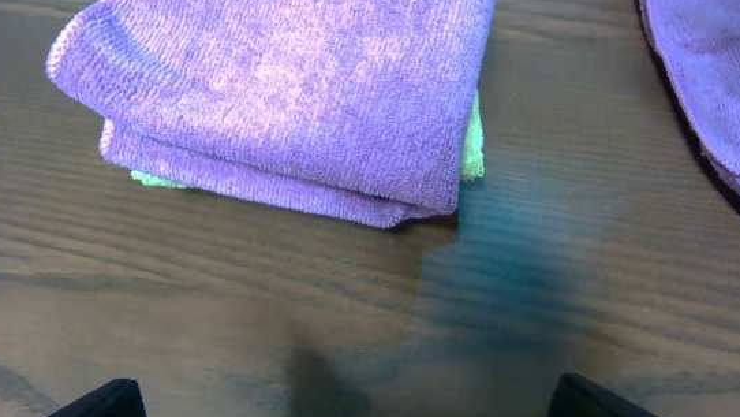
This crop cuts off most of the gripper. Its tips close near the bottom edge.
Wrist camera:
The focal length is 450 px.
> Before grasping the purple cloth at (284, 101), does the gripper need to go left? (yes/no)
yes
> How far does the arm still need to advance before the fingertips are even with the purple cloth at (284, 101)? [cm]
8.5
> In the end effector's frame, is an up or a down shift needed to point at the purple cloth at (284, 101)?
up
